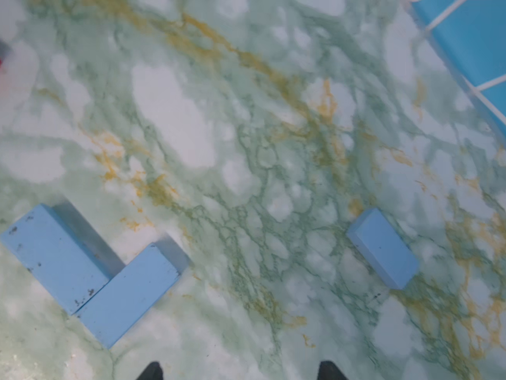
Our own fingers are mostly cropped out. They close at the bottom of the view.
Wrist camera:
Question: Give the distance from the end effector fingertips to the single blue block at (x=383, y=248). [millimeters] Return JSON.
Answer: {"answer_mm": 174}

